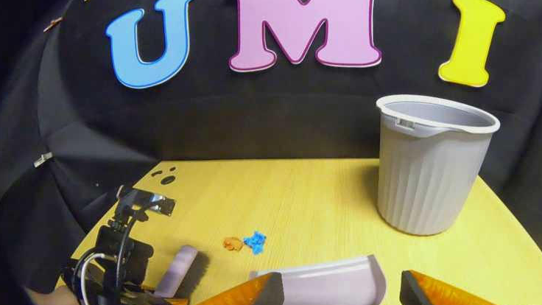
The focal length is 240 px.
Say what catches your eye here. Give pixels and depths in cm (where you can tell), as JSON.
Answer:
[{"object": "broom", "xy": [175, 271]}, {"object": "ribbed white garbage bin", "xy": [429, 169]}, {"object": "dustpan", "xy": [330, 295], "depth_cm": 29.2}]

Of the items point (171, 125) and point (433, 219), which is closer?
point (433, 219)

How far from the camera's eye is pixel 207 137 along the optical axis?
739 millimetres

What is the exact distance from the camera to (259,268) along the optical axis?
36.9cm

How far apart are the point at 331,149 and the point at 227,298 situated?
604 mm

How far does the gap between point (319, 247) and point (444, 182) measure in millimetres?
258

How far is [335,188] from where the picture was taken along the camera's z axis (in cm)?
56.7

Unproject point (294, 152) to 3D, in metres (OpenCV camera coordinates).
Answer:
(0.071, -0.001, 0.700)

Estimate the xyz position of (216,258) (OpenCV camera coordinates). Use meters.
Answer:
(-0.117, 0.220, 0.401)

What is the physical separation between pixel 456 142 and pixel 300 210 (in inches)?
14.22

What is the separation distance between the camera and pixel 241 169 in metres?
0.730

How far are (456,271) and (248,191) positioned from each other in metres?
0.517

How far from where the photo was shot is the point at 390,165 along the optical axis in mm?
356

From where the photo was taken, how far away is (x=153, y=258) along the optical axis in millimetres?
412

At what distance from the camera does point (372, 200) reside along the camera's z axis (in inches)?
19.75

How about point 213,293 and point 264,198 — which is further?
point 264,198

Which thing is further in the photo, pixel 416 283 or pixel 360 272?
pixel 360 272

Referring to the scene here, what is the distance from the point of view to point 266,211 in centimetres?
52.2
